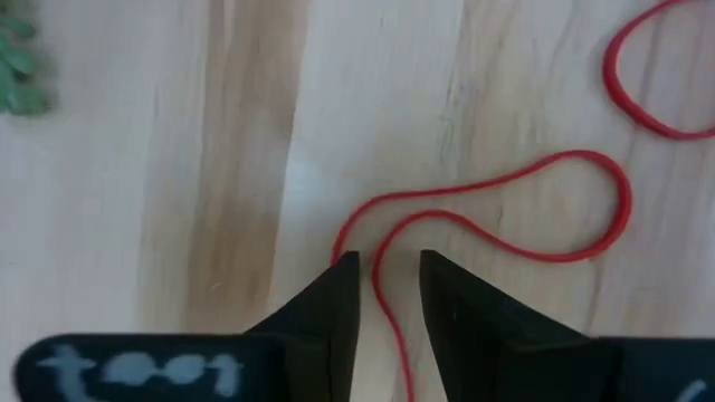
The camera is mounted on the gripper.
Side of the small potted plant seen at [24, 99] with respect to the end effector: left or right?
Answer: Left
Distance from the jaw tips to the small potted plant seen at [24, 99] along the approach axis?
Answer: About 0.012m
